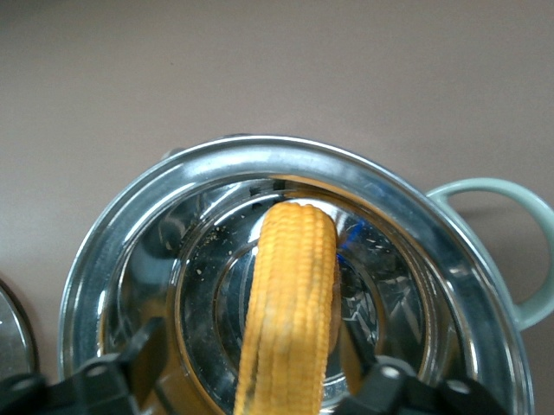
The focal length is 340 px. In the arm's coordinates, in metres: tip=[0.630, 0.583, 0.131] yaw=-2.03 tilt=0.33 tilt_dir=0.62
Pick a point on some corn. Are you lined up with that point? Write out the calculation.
Corn: at (286, 341)
Going straight down, the gripper lands at: (263, 325)
Gap right in the picture ≈ 0.012 m
Gap up in the picture ≈ -0.007 m
Picture right, in the arm's axes = (cos(yaw), sin(yaw)) = (cos(-2.03), sin(-2.03)) = (-0.443, -0.896)
Picture up, in the arm's axes = (-sin(yaw), cos(yaw)) = (0.896, -0.443)
Move = gap right · picture right + gap up · picture up = 0.012 · (-0.443, -0.896) + (-0.007) · (0.896, -0.443) = (-0.012, -0.008) m
Target = tip + move = (0.630, 0.583) + (-0.012, -0.008) = (0.618, 0.575) m
Length of the move = √((-0.012)² + (-0.008)²) = 0.014 m
Lined up (within 0.02 m)? 0.014 < 0.02, so yes
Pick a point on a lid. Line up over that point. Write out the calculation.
Lid: at (168, 252)
Going straight down, the gripper lands at: (263, 325)
Gap right in the picture ≈ -0.069 m
Gap up in the picture ≈ 0.035 m
Picture right, in the arm's axes = (cos(yaw), sin(yaw)) = (cos(-2.03), sin(-2.03)) = (-0.443, -0.896)
Picture up, in the arm's axes = (-sin(yaw), cos(yaw)) = (0.896, -0.443)
Move = gap right · picture right + gap up · picture up = -0.069 · (-0.443, -0.896) + 0.035 · (0.896, -0.443) = (0.062, 0.046) m
Target = tip + move = (0.630, 0.583) + (0.062, 0.046) = (0.692, 0.629) m
Length of the move = √(0.062² + 0.046²) = 0.077 m
Lined up before the move (within 0.02 m)? 0.077 ≥ 0.02, so no
